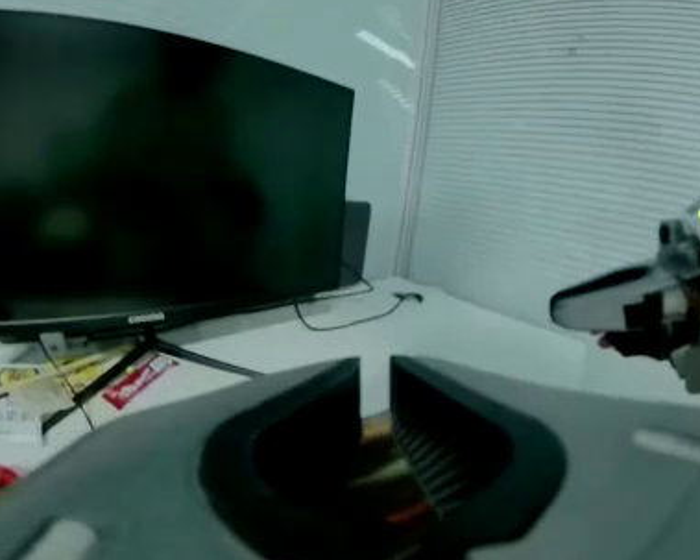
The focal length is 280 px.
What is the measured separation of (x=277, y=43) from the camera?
0.405 m

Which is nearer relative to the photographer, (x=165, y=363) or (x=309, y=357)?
(x=165, y=363)

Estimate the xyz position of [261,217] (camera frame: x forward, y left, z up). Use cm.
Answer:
(35.5, 11.9, 8.1)

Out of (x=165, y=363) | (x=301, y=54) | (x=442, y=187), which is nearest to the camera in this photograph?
(x=165, y=363)

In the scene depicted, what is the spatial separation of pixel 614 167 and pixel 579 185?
0.310 ft

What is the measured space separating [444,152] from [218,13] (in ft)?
2.205

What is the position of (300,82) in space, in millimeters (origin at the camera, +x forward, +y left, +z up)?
(321, 72, 271)

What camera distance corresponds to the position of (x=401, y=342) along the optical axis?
52.3 centimetres

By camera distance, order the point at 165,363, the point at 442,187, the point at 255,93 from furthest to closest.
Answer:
the point at 442,187
the point at 165,363
the point at 255,93

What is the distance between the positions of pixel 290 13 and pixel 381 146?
1.327ft

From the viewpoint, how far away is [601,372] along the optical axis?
54.7 centimetres

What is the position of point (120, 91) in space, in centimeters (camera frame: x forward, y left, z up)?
(19.6, 23.9, 17.9)

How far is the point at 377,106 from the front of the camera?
2.087 ft

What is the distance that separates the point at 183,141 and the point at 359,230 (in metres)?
0.465

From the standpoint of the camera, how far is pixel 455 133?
27.66 inches

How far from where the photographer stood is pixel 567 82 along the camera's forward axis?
0.458 meters

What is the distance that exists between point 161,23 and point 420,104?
2.334 feet

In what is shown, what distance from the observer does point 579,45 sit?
0.403 m

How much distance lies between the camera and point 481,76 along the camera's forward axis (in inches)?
23.70

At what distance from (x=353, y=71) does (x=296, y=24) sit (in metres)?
0.181

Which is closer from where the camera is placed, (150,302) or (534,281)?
(150,302)

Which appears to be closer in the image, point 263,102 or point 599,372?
point 263,102

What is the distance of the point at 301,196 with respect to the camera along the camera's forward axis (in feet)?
1.263
